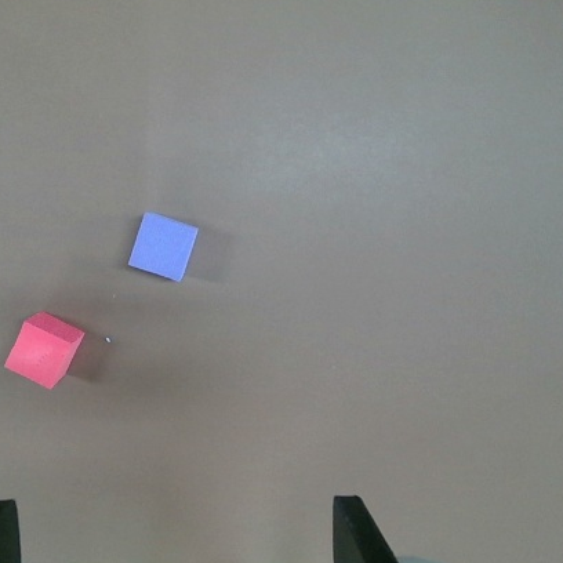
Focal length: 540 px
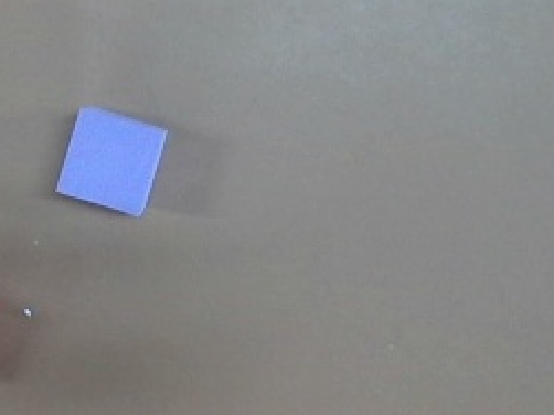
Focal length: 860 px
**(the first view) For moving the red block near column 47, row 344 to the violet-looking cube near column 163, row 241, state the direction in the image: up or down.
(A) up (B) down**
(A)

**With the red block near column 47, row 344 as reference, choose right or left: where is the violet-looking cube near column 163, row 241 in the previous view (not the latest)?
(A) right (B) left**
(A)

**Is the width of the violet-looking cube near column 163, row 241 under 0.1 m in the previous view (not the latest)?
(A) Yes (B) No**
(A)

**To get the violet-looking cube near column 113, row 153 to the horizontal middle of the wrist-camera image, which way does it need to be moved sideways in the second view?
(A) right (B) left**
(A)

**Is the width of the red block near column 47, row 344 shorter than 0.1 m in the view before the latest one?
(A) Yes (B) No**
(A)

